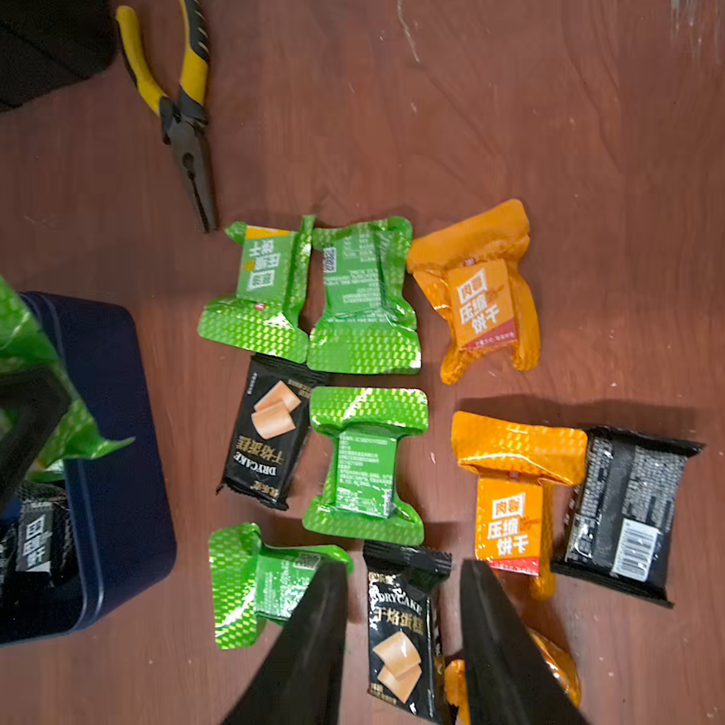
**Question:** Rotate the picture 90 degrees anticlockwise: which edge, bottom or top, is the blue box @ (x=131, y=508) now closer to?
**Answer:** Bottom

**Question:** On which side should I place a label so it stays clear of the blue box @ (x=131, y=508), right or left?
**Answer:** Right

